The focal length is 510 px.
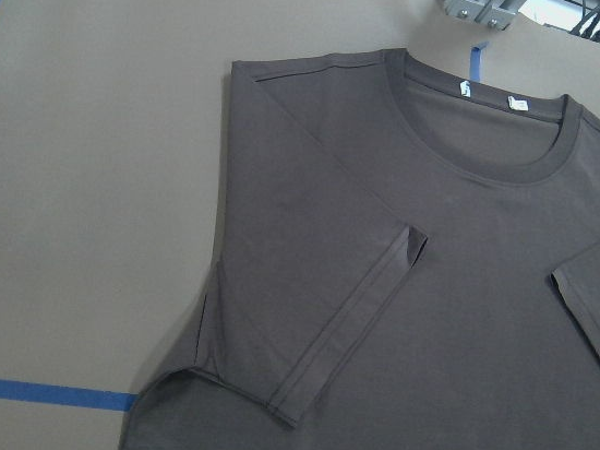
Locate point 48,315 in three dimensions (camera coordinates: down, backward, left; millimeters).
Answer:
(55, -309, 153)

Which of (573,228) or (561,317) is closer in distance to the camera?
(561,317)

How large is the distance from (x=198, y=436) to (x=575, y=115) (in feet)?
1.430

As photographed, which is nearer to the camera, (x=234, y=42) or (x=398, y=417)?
(x=398, y=417)

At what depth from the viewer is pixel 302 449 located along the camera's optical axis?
1.036 ft

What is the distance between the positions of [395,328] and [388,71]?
225mm

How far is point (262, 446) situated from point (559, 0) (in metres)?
0.693

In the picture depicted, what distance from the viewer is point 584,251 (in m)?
0.429

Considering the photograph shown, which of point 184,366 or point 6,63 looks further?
point 6,63

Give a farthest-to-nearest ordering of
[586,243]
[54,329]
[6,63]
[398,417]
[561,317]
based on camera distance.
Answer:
[586,243] → [561,317] → [6,63] → [398,417] → [54,329]

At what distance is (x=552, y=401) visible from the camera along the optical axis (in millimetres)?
371

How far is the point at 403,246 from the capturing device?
1.270 ft

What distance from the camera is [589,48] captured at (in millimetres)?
527

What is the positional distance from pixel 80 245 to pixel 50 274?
2.5 cm

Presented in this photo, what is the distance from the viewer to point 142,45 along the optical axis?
39.5cm

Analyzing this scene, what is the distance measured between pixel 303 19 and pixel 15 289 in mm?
312

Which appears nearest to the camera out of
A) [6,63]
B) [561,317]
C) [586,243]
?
[6,63]

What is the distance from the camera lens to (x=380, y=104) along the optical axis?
0.432 meters

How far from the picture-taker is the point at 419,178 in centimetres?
41.4

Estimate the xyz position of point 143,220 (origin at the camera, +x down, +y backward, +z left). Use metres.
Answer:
(-0.003, -0.346, 0.106)

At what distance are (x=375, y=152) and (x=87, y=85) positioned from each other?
22.4cm

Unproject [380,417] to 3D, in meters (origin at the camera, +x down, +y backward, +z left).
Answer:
(0.128, -0.335, -0.053)

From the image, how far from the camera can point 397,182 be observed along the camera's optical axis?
40.8cm
